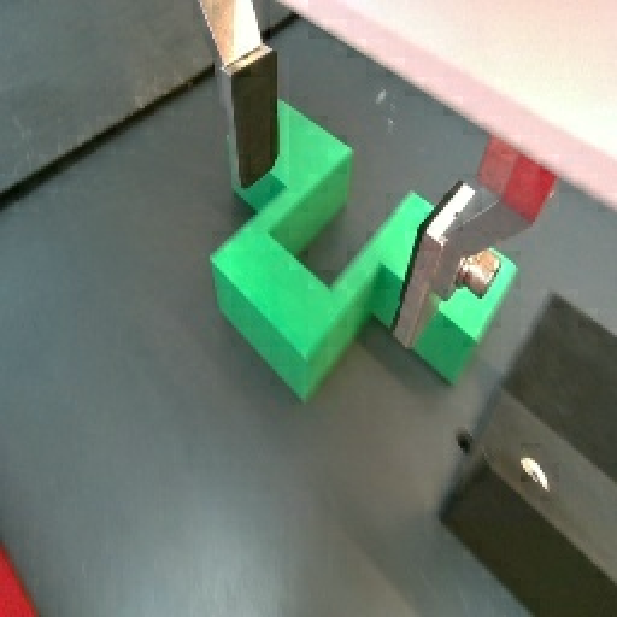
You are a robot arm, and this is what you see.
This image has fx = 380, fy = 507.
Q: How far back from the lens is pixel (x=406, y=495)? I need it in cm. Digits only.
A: 16.1
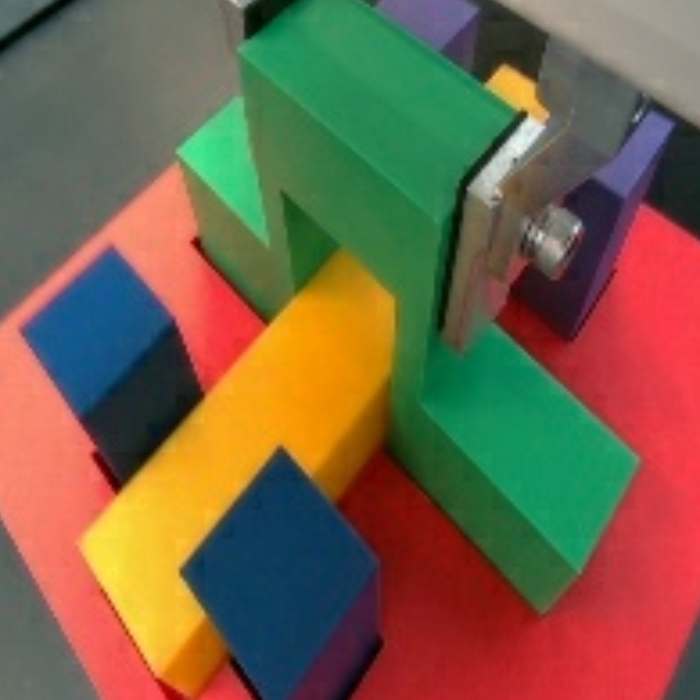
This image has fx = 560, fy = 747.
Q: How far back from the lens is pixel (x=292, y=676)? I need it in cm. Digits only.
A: 10.8
